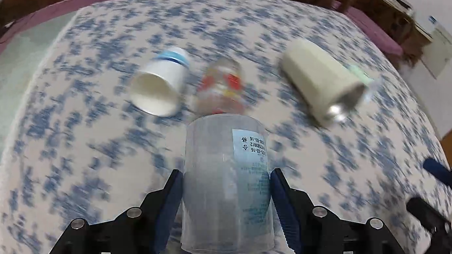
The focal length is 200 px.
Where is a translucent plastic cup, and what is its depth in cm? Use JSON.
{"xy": [226, 209], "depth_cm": 9.4}
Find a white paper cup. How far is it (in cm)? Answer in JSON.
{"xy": [155, 90], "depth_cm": 23.6}
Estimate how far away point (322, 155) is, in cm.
25.9
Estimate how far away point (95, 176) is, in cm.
20.0
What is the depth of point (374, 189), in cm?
23.4
